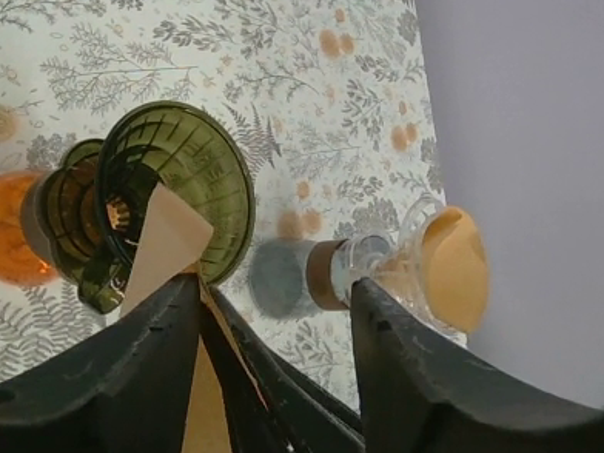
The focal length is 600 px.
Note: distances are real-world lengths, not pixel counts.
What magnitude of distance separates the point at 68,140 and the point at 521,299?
71.2cm

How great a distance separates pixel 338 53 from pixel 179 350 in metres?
0.726

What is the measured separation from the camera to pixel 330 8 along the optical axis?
0.795m

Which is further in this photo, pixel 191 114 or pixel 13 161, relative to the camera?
pixel 13 161

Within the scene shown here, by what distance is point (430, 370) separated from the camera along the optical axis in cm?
8.6

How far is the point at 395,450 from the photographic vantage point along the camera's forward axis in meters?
0.093

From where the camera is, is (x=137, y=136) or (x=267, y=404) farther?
(x=137, y=136)

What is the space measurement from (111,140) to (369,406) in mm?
222

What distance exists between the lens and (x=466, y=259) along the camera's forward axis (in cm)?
51.2

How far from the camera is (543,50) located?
88.1cm

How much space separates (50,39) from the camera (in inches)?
19.35

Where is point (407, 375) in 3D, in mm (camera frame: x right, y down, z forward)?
(15, 21, 85)

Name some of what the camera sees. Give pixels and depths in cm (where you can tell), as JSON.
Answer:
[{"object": "tan paper coffee filter", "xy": [167, 239]}, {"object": "dark olive-green translucent cone-shaped dripper", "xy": [188, 159], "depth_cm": 36.3}]

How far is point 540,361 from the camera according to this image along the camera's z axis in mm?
924

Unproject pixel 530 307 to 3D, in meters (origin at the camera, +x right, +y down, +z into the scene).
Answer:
(0.345, 0.122, 0.923)

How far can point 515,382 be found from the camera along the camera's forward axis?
3.28 inches

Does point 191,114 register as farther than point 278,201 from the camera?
No

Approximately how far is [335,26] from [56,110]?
0.432 metres
